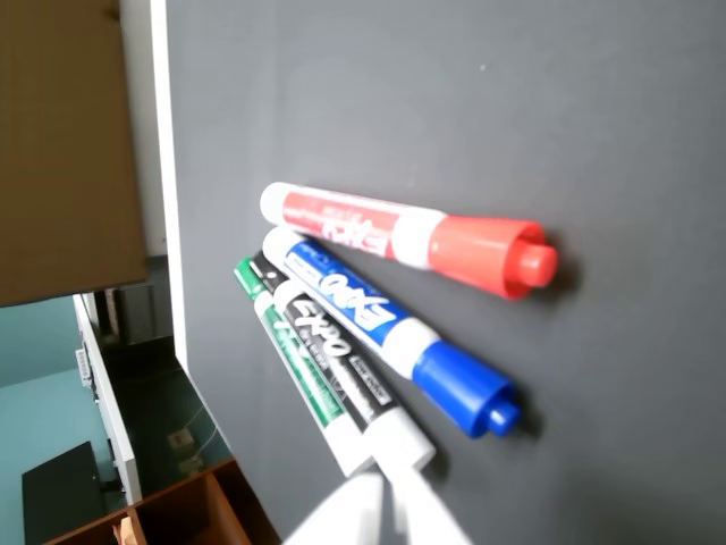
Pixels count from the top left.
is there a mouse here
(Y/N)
N
Tell me the distance from the camera to the point at (151, 400).
By my estimate, the point at (151, 400) is 63.1 inches from the camera.
Depth reading at the point at (283, 292)?
From the viewpoint of this photo, the point at (283, 292) is 6.5 inches away.
Locate a green marker and estimate the distance from the camera (inches).
(289, 357), 6.5 inches
